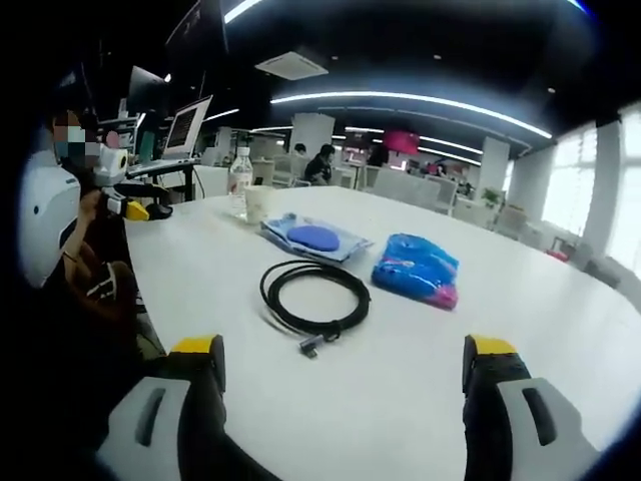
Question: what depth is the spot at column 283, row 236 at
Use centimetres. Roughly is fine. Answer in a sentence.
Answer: Seen from the camera, the spot at column 283, row 236 lies at a depth of 40 cm.

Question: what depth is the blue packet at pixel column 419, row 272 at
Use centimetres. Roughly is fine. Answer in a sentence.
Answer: Seen from the camera, the blue packet at pixel column 419, row 272 lies at a depth of 30 cm.

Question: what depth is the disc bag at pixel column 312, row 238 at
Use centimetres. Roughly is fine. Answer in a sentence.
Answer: Seen from the camera, the disc bag at pixel column 312, row 238 lies at a depth of 41 cm.

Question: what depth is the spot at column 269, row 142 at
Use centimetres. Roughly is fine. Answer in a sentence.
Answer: Seen from the camera, the spot at column 269, row 142 lies at a depth of 483 cm.

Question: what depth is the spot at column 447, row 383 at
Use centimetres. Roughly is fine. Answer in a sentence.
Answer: Seen from the camera, the spot at column 447, row 383 lies at a depth of 15 cm.

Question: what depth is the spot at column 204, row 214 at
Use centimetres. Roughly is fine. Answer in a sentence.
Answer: Seen from the camera, the spot at column 204, row 214 lies at a depth of 49 cm.

